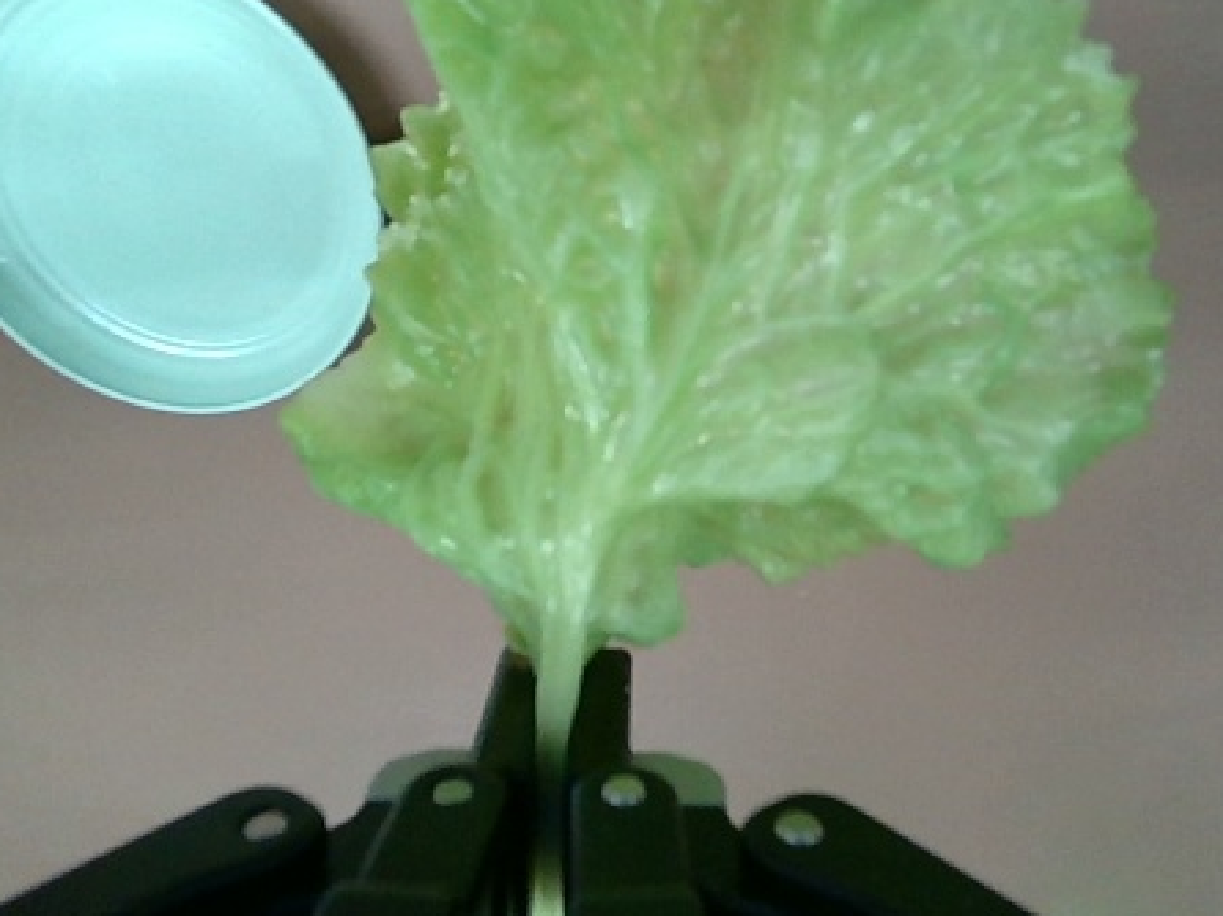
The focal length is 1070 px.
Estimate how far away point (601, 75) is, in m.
0.123
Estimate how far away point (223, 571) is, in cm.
53.9
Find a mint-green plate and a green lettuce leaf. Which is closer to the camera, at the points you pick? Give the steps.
Mint-green plate: pixel (135, 157), depth ≈ 43.8 cm
Green lettuce leaf: pixel (763, 270), depth ≈ 12.8 cm
Comparison: 12.8 < 43.8
Closer: green lettuce leaf
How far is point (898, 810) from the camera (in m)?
0.558
